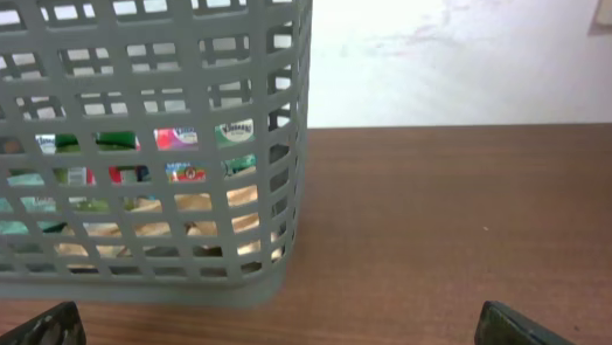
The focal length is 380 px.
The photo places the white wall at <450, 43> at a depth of 21.7 in.
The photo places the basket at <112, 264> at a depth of 11.0 in.
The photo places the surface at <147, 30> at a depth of 6.8 in.
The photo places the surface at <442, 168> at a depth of 19.6 in.
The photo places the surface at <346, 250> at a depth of 14.6 in.
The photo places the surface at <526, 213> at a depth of 16.2 in.
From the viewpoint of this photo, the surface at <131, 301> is 12.5 in away.
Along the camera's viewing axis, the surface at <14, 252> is 10.9 in out.
